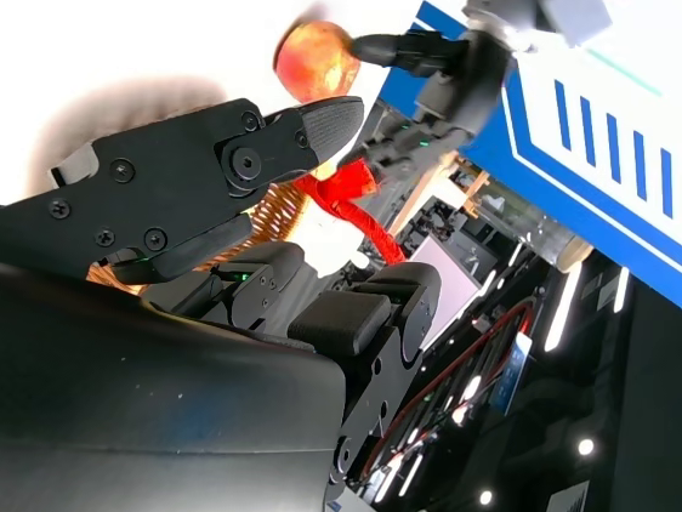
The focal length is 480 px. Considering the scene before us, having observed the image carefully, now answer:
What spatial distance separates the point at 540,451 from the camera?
3.77 m

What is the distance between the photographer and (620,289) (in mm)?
4192

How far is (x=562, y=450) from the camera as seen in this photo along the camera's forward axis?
3.61m

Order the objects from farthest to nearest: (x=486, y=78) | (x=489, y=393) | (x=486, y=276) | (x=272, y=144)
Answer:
(x=486, y=276) > (x=489, y=393) > (x=486, y=78) > (x=272, y=144)

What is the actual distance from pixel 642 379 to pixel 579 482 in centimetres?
87.3

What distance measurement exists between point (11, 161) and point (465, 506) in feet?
14.78

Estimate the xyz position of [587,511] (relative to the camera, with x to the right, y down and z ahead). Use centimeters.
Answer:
(162.6, 168.3, 313.5)

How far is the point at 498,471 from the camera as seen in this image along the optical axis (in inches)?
156.87

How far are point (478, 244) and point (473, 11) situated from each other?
5.52m

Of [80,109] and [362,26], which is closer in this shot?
[80,109]

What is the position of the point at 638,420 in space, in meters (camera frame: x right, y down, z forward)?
(2.053, 1.135, 3.268)

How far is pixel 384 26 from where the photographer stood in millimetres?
593

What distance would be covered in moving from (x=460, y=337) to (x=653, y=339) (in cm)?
226.9

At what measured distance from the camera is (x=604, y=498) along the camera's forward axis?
10.187 feet

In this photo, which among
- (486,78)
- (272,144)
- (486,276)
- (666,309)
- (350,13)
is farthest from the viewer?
(486,276)

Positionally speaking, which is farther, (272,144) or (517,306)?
(517,306)

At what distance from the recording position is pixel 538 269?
533.9cm

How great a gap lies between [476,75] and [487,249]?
18.055 ft

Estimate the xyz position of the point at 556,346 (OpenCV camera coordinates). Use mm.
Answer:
(1992, 837, 4408)

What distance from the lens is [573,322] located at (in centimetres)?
441.0

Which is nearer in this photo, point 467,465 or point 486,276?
point 467,465

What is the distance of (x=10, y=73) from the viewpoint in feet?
0.71

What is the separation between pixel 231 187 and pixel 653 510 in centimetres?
364.7
